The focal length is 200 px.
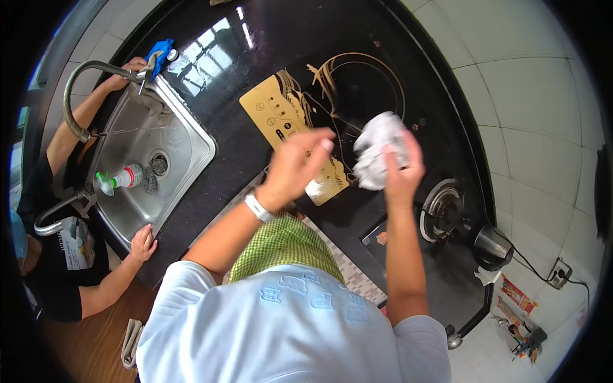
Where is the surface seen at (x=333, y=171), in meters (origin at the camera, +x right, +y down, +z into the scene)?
(0.048, -0.048, 0.412)

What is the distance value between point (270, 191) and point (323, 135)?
0.383 ft

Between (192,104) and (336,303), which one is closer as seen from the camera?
(336,303)

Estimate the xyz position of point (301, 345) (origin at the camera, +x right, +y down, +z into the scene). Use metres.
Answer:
(-0.010, 0.164, 0.168)

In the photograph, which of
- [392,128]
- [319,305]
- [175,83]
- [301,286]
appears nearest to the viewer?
[319,305]

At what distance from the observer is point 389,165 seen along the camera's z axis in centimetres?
29.8

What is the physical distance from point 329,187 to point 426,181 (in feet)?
1.044

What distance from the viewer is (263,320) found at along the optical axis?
0.598ft

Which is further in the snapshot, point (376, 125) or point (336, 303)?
point (376, 125)

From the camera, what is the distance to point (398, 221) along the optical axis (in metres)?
0.312

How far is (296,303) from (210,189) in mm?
342

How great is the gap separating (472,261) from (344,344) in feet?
3.576

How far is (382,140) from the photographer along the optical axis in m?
0.306

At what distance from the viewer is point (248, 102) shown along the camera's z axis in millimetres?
348

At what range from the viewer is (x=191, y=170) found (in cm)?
40.9

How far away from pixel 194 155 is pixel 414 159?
463 millimetres

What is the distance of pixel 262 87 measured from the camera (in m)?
0.342

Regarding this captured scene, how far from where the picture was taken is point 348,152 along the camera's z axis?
409mm

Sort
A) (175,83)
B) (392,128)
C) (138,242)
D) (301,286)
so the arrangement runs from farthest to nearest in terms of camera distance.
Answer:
(138,242) → (175,83) → (392,128) → (301,286)

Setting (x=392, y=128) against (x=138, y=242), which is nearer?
(x=392, y=128)

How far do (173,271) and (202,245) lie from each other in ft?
0.227

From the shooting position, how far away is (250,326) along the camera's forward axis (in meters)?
0.167

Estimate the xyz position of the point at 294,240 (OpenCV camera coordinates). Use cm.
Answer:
(-4.7, 13.5, 56.7)
